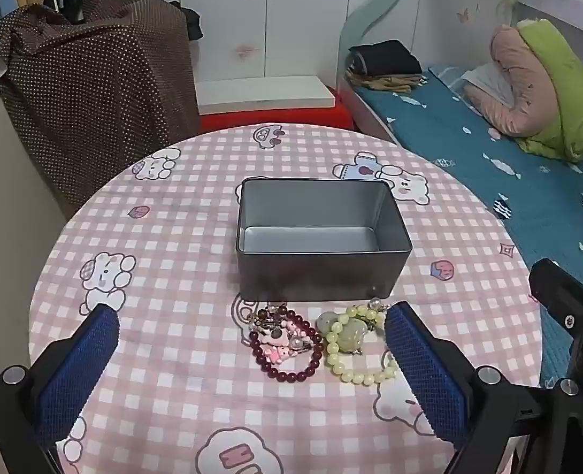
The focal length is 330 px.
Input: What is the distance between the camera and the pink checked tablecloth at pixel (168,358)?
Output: The depth is 25.1 cm.
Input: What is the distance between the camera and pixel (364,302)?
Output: The depth is 30.4 cm.
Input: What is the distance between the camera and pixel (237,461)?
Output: The depth is 19.9 cm.
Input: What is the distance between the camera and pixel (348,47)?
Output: The depth is 144.5 cm.
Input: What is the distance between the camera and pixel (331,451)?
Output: The depth is 20.9 cm.
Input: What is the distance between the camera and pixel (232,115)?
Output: The depth is 130.7 cm.
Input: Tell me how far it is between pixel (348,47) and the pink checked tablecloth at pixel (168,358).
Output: The distance is about 163.2 cm.
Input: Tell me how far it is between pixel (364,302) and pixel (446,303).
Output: It comes to 8.8 cm.
